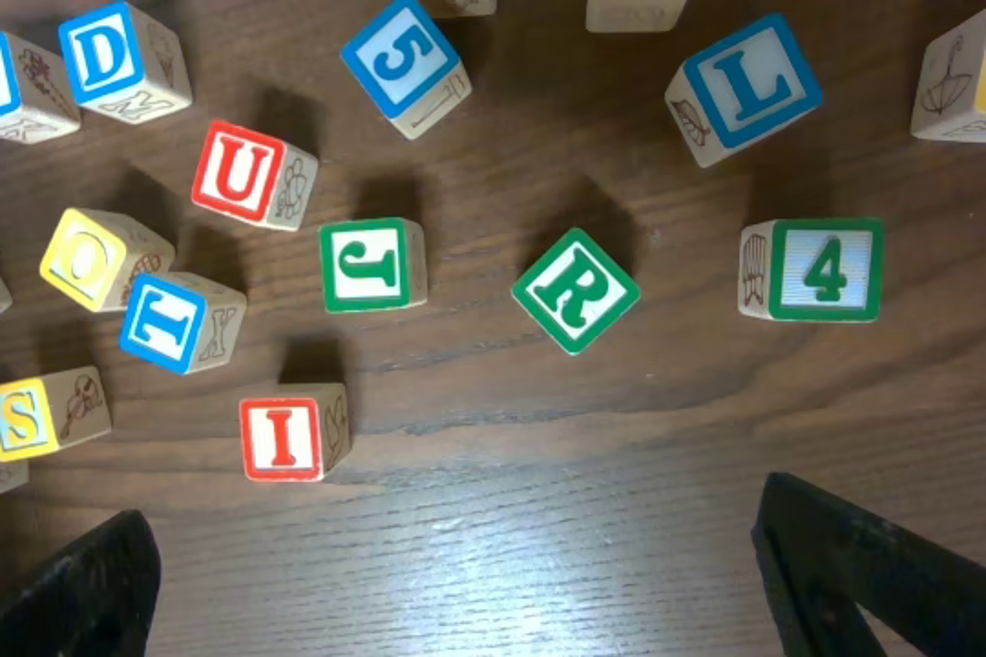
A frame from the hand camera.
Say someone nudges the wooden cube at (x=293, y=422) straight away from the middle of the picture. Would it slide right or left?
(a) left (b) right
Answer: a
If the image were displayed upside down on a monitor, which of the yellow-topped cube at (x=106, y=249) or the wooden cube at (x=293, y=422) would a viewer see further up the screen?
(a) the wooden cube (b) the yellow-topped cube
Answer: a
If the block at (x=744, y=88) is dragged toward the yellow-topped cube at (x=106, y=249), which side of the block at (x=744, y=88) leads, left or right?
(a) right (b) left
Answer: b
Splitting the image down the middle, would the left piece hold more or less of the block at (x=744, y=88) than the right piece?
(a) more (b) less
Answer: b
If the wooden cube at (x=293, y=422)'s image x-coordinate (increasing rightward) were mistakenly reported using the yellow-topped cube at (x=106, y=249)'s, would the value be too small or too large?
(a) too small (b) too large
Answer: a
